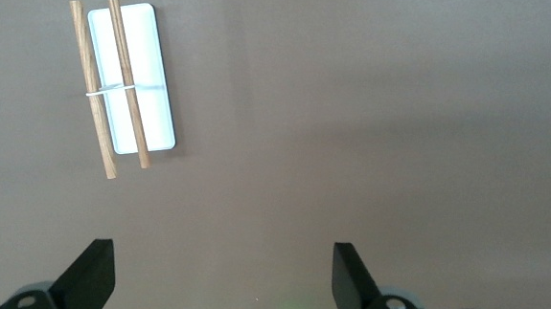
Along the direction of approach, how far does the rack at pixel column 125, row 85 lie ahead of the tips? -> About 14.2 inches, forward only.
Right or left: which way to slide the gripper toward the rack at pixel column 125, row 85? -> Going by the photo, left.
how much up/down does the arm need to go, in the end effector's frame, to face the rack at pixel column 125, row 85 straight on -> Moving 3.3 inches up aligns it.
